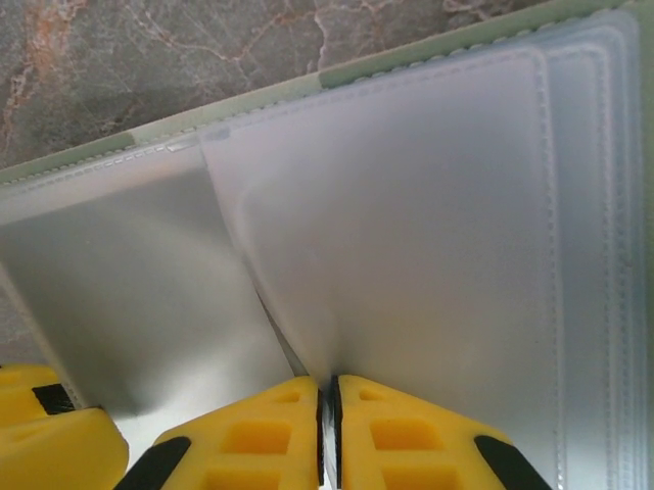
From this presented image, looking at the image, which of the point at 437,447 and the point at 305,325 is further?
the point at 305,325

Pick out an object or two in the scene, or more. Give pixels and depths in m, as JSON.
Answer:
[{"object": "card holder", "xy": [254, 97], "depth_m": 0.075}]

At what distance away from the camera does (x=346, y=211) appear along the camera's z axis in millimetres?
75

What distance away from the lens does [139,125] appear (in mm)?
86

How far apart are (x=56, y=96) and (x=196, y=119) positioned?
0.123 ft

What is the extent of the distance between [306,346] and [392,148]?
0.047 m

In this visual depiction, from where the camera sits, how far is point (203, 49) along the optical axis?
0.247 ft

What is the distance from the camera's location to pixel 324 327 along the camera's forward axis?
86 millimetres

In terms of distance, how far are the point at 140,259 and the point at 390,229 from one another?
0.059 meters

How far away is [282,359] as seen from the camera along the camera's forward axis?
0.302 feet

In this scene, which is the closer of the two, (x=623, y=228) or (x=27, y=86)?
(x=623, y=228)

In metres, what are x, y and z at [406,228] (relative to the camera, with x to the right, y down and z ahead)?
(0.014, -0.002, 0.073)

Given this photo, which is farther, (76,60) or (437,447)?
(76,60)

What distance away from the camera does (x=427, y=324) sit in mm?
79

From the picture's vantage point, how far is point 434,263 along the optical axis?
0.074 m

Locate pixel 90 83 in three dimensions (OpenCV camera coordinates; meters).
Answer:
(-0.052, -0.034, 0.086)

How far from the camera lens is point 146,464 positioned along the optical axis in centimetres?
5.6

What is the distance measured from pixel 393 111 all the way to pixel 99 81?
0.064 meters
